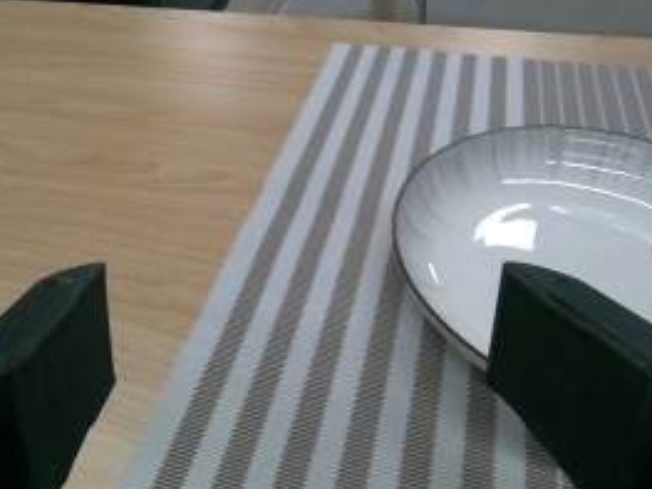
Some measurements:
> Quick one: depth of the striped placemat at <353, 338> (centimeters)? Answer in a sentence.
Its depth is about 25.3 centimetres.
> how far is pixel <457, 167> from the striped placemat at <353, 338> in real life
Give it in centimeters. Tell me briefly.
approx 11.7 centimetres
> Work out how far pixel <145, 383> is from pixel <482, 135>. Give it in centimeters. Tell me briefly.
Estimated: 22.2 centimetres.
> Out of pixel <145, 383> and pixel <333, 35>, which is closer in? Answer in a sentence.
Pixel <145, 383> sits closer.
> Tell me how far into the scene pixel <593, 274> sits, measured from the camera. Give it in centimeters. Answer in a sentence.
Its depth is about 27.9 centimetres.
